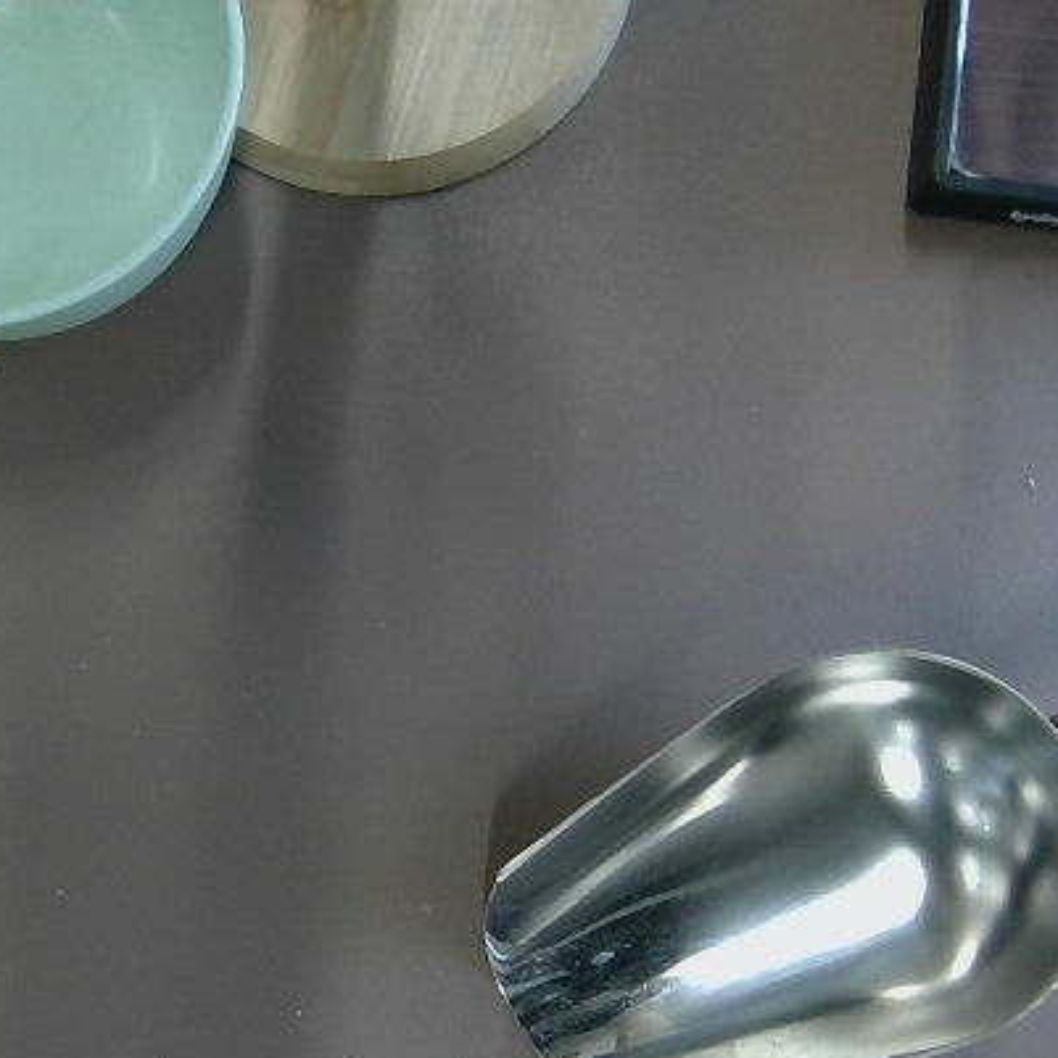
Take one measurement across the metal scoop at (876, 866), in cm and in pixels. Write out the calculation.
Actual size ≈ 9.8 cm
Edges: (822, 660), (926, 1053)
Size in the image = √((926 - 822)² + (1053 - 660)²) = 407 px
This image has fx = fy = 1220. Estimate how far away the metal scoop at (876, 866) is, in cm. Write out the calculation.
Distance = focal length × actual size / size in the image = 1220 × 9.8 / 407 = 29.4 cm
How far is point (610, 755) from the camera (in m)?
0.330
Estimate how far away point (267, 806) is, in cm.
33.0
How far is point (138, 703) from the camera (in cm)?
33.3
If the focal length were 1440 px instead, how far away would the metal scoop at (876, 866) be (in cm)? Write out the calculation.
Distance = focal length × actual size / size in the image = 1440 × 9.8 / 407 = 34.7 cm
